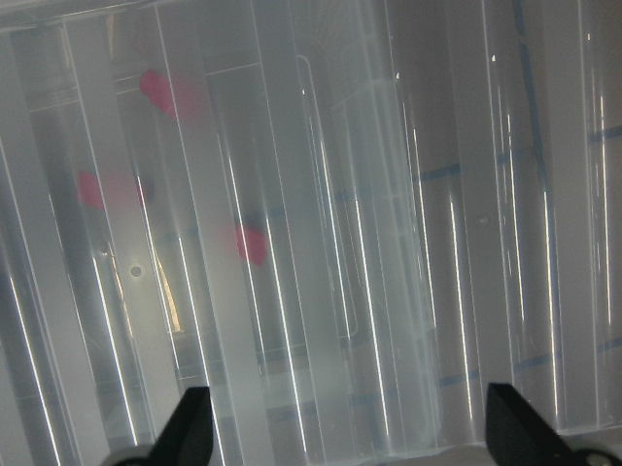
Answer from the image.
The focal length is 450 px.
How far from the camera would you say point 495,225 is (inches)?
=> 19.6 in from the camera.
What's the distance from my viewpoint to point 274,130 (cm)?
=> I'd say 47.0 cm.
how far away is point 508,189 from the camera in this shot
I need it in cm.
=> I'd estimate 49.1 cm.
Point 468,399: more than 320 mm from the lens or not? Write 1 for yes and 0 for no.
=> 1
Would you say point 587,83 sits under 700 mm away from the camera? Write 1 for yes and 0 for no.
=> 1
